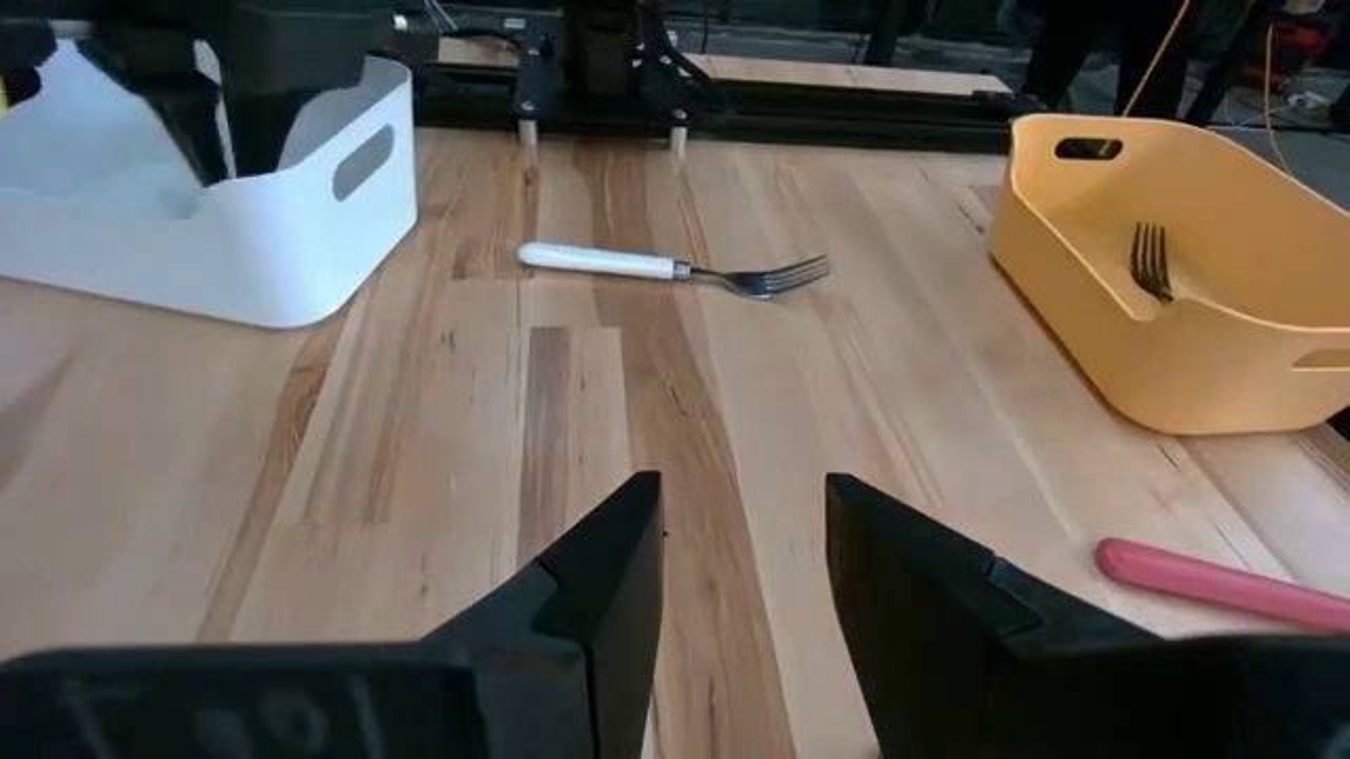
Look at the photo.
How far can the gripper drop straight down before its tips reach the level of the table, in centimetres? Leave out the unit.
13.6

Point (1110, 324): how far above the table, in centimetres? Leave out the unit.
3.9

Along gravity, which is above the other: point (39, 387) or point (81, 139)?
point (81, 139)

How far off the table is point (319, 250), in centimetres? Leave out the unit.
4.0

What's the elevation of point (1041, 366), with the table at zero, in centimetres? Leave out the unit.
0.0

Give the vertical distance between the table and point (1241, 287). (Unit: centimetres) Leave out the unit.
2.6

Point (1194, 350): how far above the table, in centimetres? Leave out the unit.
5.5

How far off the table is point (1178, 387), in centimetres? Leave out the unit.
3.3

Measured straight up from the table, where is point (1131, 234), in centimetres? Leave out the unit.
1.7

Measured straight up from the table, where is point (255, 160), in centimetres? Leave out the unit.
6.3

